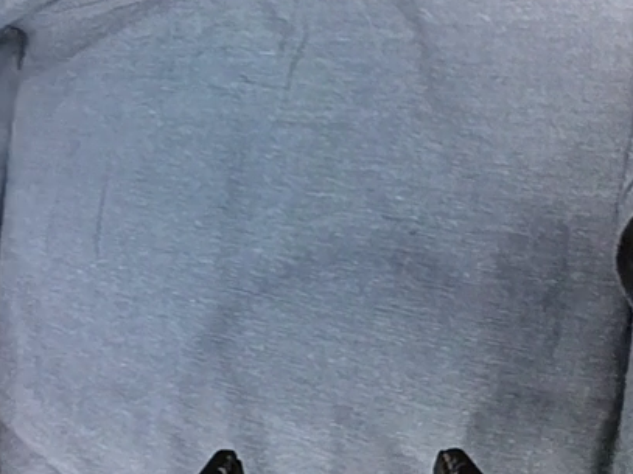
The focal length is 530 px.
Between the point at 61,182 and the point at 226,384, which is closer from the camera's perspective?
the point at 226,384

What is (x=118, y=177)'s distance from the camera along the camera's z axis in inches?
7.72

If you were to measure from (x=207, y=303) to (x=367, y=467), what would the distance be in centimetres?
7.2

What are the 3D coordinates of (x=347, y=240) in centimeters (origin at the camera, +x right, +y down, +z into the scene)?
(0.9, 0.1, 15.0)

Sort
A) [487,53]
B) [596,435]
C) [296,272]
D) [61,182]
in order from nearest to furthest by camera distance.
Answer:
[596,435], [487,53], [296,272], [61,182]

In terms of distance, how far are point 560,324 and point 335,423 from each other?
69 millimetres

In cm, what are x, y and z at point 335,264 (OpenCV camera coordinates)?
(0.5, 0.8, 15.1)

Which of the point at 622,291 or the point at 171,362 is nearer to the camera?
the point at 622,291

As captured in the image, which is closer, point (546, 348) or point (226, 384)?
point (546, 348)

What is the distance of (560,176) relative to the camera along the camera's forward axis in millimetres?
125

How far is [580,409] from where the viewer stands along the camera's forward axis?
117 millimetres

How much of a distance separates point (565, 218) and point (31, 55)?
0.263 metres

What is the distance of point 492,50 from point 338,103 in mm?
49

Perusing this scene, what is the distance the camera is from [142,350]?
0.594 ft

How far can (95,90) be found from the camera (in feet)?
0.690

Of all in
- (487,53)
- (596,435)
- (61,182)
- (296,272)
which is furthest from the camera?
(61,182)

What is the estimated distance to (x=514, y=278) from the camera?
0.421 feet

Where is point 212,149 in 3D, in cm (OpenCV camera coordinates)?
(-3.6, -2.9, 17.6)

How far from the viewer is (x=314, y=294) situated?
6.02 inches

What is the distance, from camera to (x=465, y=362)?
132 millimetres

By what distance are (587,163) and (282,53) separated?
0.102 m

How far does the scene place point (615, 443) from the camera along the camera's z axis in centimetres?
11.1
